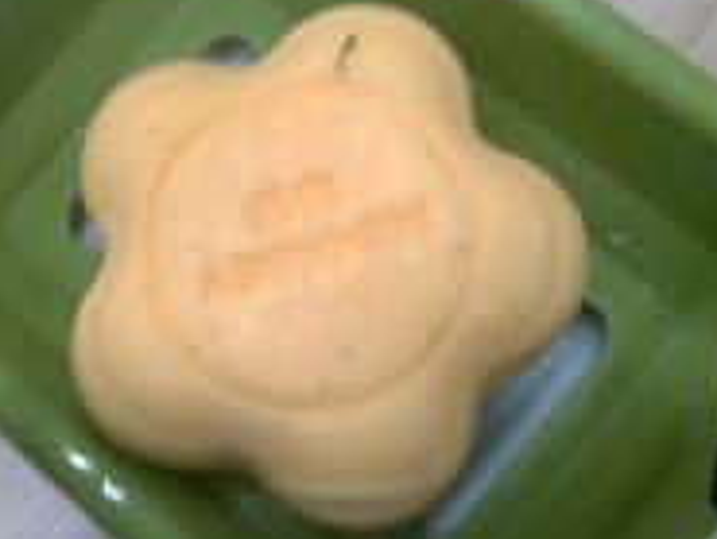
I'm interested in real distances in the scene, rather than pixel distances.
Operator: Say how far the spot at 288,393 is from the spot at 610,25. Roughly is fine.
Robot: ~0.06 m
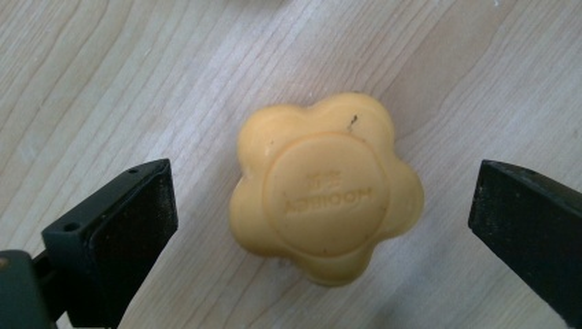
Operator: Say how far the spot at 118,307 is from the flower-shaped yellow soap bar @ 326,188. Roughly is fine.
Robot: ~0.06 m
